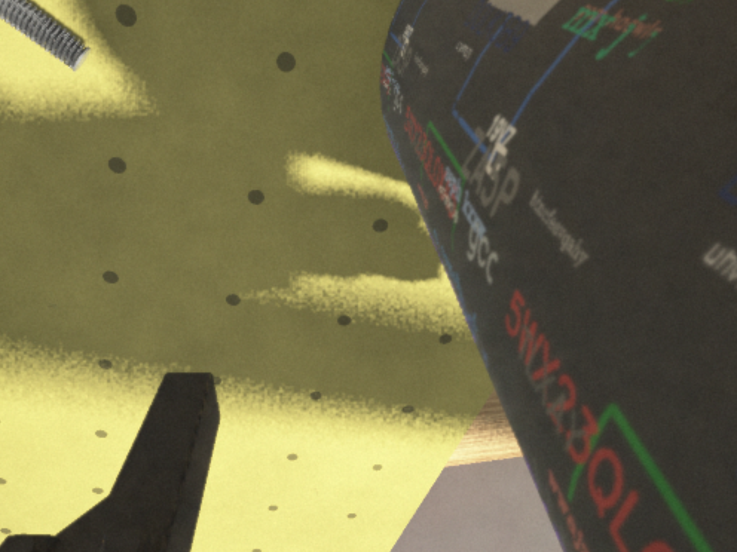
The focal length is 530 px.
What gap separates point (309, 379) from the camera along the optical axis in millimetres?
168

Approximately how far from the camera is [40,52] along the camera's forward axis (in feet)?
0.349

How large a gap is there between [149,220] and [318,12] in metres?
0.064

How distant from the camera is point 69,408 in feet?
0.537

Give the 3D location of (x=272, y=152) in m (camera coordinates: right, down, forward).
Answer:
(-0.023, -0.029, 0.124)

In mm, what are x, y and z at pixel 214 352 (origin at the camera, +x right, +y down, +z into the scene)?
(-47, 23, 157)

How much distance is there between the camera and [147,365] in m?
0.157

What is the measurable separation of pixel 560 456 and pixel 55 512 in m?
0.219

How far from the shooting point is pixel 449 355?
0.555ft

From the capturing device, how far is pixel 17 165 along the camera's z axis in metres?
0.119

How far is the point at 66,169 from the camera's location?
121mm

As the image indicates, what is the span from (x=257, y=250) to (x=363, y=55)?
5.5cm

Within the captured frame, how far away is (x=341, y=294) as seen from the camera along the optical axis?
0.151 meters

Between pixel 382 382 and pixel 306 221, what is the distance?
0.064 m
